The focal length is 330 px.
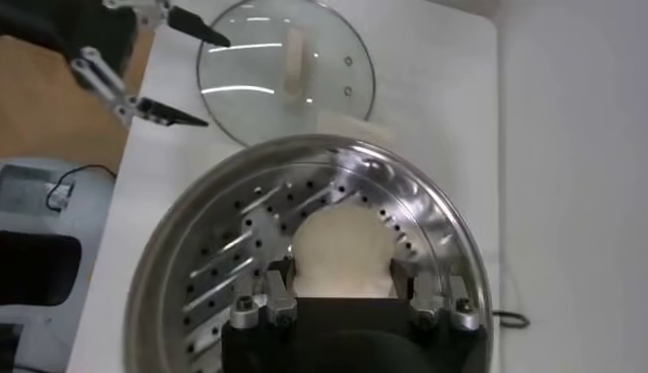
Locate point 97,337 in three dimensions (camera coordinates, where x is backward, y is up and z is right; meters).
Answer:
(-0.398, -0.181, -0.272)

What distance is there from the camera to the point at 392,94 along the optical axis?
21.33 inches

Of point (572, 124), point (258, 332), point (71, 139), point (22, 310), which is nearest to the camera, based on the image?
point (258, 332)

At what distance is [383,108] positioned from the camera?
53.3 cm

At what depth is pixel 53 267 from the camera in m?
0.807

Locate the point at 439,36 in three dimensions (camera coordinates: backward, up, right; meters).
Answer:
(-0.584, 0.264, 0.205)

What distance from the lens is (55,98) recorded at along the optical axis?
111.1 centimetres

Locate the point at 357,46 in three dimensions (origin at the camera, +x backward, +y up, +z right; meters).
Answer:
(-0.546, 0.231, 0.055)

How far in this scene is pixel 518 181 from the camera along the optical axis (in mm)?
520

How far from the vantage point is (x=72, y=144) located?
3.575 feet

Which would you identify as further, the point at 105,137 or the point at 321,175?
the point at 105,137

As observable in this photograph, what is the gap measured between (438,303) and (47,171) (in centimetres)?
108.6

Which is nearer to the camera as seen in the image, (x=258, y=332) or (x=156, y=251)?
(x=258, y=332)

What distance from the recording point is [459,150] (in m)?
0.545

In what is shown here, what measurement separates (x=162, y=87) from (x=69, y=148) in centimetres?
86.1

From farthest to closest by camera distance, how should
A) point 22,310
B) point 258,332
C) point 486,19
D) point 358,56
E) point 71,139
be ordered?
point 71,139, point 22,310, point 486,19, point 358,56, point 258,332

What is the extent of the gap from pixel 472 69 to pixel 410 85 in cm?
12.9

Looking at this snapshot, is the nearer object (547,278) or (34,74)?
(547,278)

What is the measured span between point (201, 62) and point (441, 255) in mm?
425

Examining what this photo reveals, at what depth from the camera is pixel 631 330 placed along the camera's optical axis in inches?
13.32

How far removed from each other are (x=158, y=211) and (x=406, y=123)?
38.9cm

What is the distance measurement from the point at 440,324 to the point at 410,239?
0.158 meters

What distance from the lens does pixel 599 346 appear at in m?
0.365
